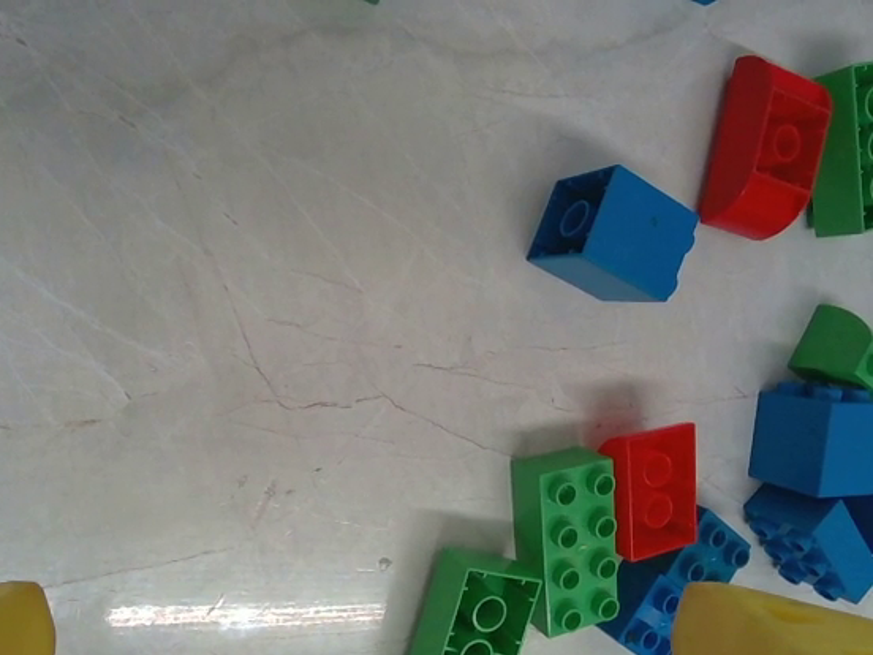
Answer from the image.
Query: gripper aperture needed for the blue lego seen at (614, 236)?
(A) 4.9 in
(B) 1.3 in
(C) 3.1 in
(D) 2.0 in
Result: D
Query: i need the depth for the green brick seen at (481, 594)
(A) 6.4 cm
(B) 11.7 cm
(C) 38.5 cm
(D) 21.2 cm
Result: D
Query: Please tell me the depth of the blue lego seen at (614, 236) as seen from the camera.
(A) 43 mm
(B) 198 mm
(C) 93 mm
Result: B
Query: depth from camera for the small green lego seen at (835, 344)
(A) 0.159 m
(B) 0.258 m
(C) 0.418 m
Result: B
